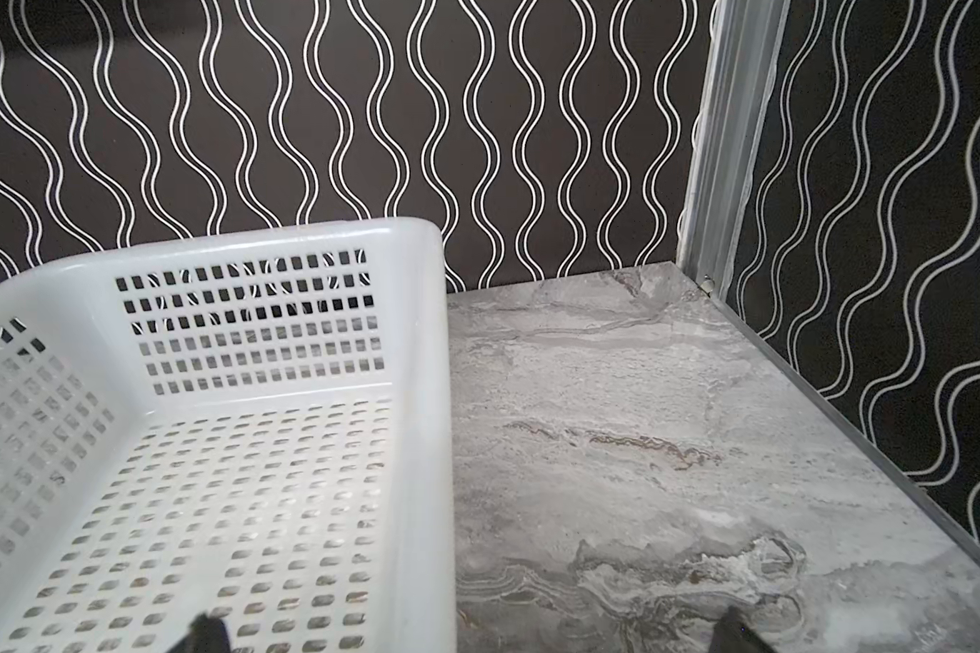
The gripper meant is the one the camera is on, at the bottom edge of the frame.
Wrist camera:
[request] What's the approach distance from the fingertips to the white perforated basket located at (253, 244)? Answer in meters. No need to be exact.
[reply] approximately 0.23 meters
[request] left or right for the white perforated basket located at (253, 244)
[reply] left
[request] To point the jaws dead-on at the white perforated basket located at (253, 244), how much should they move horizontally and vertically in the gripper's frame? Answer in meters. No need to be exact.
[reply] 0.13 meters left, 0.02 meters up
